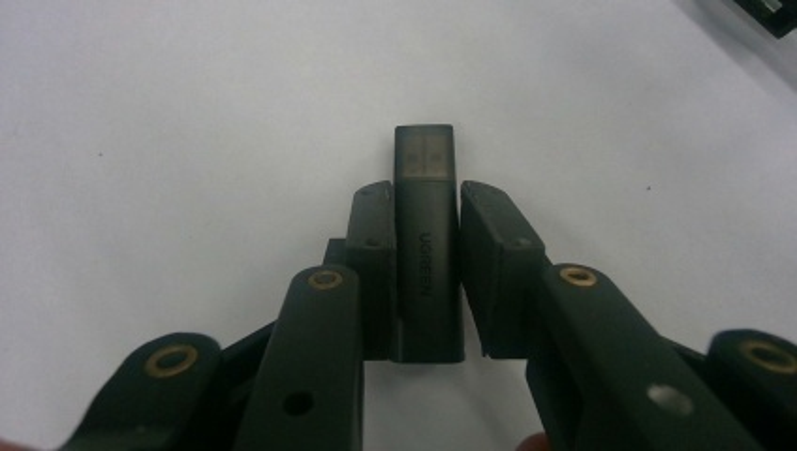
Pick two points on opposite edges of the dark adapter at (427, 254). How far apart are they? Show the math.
Real size ≈ 5.5 cm
Endpoints: (427, 126), (427, 361)
Size in pixels = 361 - 126 = 235 px
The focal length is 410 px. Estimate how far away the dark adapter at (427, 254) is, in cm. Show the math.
Distance = focal length * real size / size in pixels = 410 * 5.5 / 235 = 9.6 cm
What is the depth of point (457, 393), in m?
0.107
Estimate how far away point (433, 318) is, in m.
0.089
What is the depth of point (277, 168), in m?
0.120
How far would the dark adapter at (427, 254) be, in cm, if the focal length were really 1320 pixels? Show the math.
Distance = focal length * real size / size in pixels = 1320 * 5.5 / 235 = 30.9 cm
